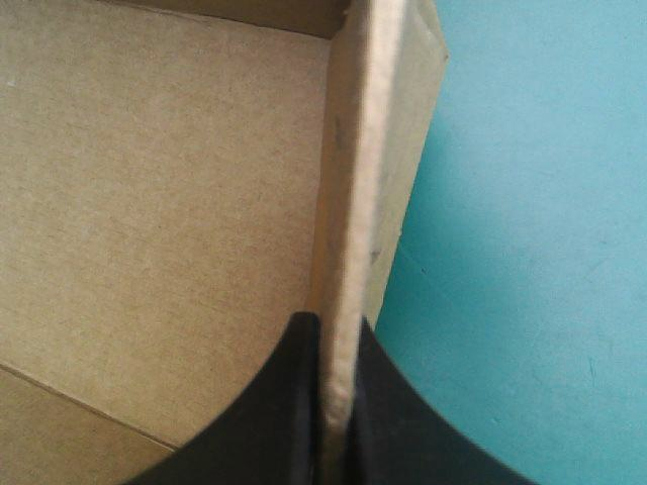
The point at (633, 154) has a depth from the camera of 21 centimetres.
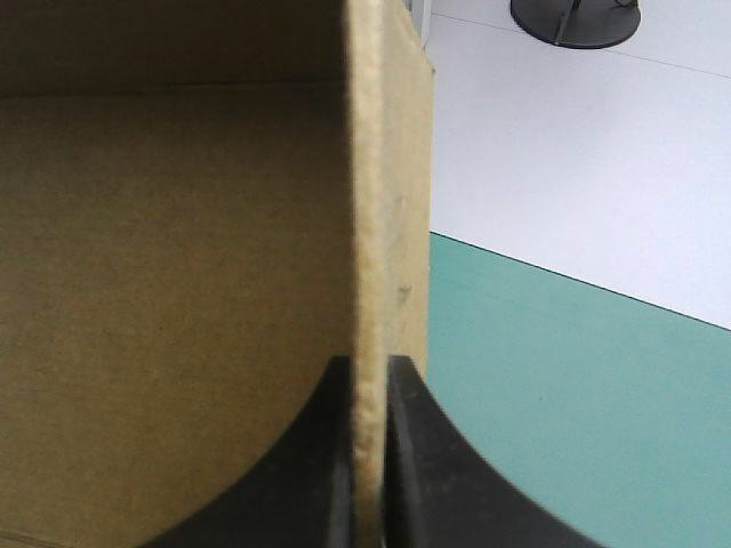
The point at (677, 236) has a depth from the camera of 161 centimetres.
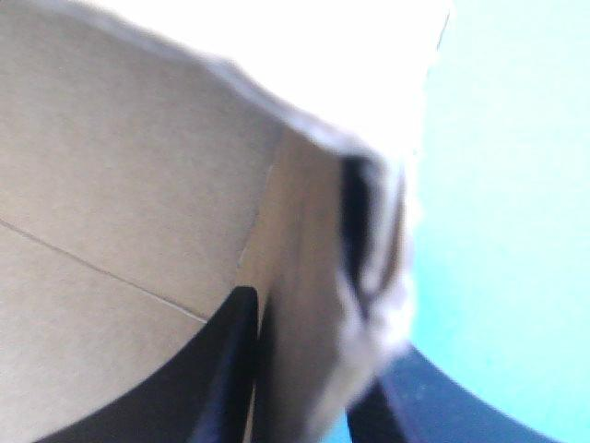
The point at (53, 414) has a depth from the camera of 25 centimetres.
